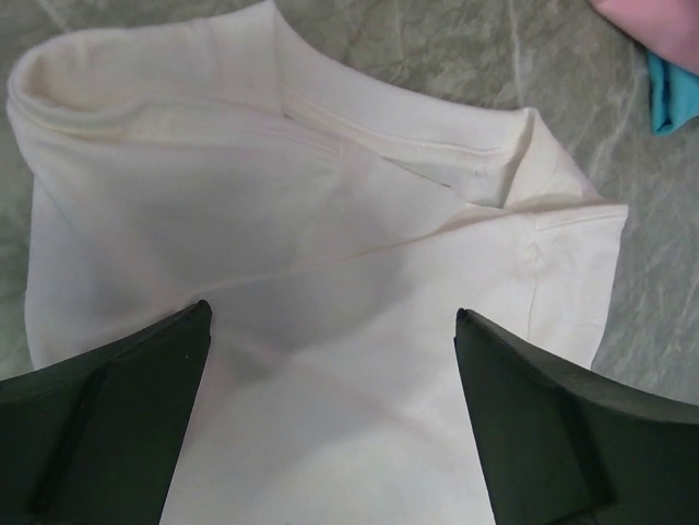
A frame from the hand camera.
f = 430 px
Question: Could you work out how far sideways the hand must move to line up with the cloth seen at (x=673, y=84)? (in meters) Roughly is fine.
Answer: Just about 0.22 meters right.

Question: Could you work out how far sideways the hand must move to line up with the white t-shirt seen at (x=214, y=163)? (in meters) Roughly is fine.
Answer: Just about 0.04 meters left.

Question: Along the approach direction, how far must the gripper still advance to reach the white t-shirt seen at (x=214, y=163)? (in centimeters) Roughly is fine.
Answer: About 4 centimeters.

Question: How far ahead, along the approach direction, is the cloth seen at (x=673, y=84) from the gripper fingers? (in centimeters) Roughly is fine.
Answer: Approx. 19 centimeters.

